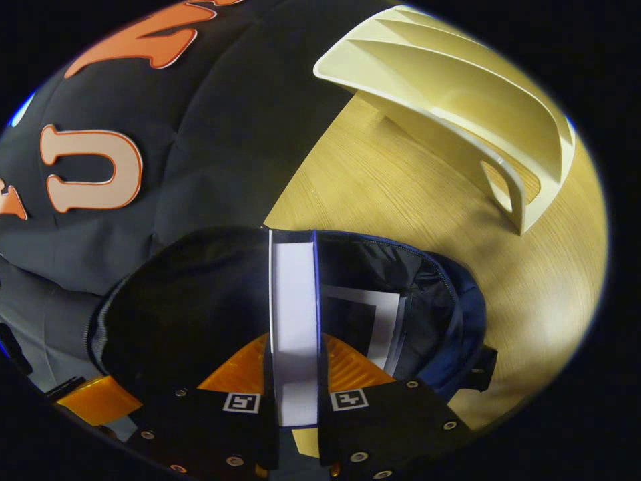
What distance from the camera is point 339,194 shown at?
40.1 centimetres

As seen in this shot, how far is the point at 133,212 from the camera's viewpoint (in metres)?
0.395

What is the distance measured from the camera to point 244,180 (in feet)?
1.621

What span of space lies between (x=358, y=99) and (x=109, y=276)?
2.824ft

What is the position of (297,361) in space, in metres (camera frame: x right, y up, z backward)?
(-0.011, -0.085, -0.115)

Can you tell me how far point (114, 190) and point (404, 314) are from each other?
2.034 ft

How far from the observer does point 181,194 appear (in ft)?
1.417

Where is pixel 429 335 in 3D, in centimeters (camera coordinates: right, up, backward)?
(12.1, -11.0, -18.7)

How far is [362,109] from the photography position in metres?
0.370

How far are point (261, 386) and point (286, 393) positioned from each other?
46mm

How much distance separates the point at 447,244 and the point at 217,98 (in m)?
0.459

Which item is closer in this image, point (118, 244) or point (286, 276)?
point (286, 276)

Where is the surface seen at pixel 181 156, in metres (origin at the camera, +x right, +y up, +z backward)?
(-0.285, 0.208, -0.352)

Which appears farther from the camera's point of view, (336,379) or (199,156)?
(199,156)

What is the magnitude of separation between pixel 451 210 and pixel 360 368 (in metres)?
0.224

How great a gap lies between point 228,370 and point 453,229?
26.2 centimetres

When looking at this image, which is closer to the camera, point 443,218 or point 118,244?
point 443,218

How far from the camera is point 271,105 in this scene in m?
0.353

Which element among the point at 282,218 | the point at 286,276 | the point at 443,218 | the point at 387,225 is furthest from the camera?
the point at 282,218

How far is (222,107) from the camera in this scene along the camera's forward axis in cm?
30.7

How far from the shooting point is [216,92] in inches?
10.68

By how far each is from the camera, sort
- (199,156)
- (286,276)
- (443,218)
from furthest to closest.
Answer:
(199,156)
(443,218)
(286,276)

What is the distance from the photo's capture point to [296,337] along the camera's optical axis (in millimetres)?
122
